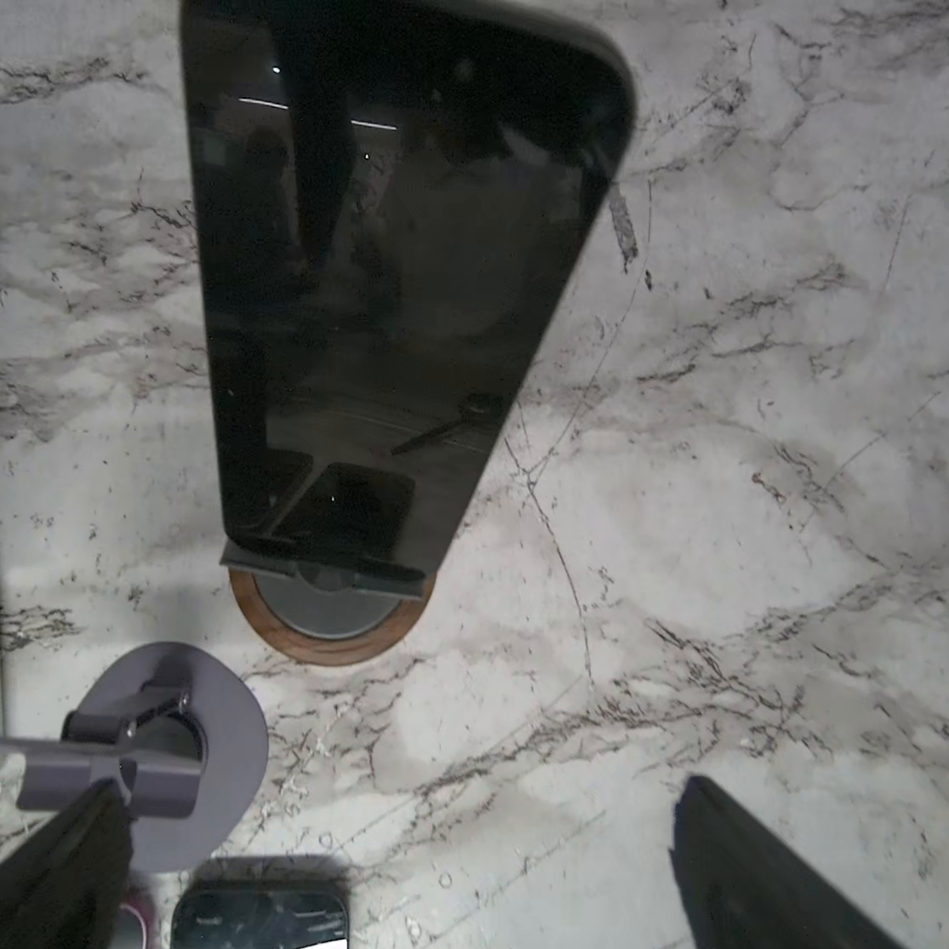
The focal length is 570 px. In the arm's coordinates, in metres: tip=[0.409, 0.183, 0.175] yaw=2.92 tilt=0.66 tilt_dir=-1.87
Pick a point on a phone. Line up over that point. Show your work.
Phone: pixel (260, 941)
Where the gripper would land: (384, 694)
Error right in the picture: about -0.050 m
Error up in the picture: about -0.091 m
Picture right, in the arm's axes = (cos(yaw), sin(yaw)) = (cos(2.92), sin(2.92)) = (-0.976, 0.220)
Picture up, in the arm's axes = (-sin(yaw), cos(yaw)) = (-0.220, -0.976)
Move = error right * picture right + error up * picture up = -0.050 * (-0.976, 0.220) + (-0.091) * (-0.220, -0.976) = (0.069, 0.078) m
New position = tip + move = (0.409, 0.183) + (0.069, 0.078) = (0.478, 0.261) m
Length of the move = sqrt(0.069^2 + 0.078^2) = 0.104 m
Already lined up (within 0.02 m)? 0.104 >= 0.02, so no
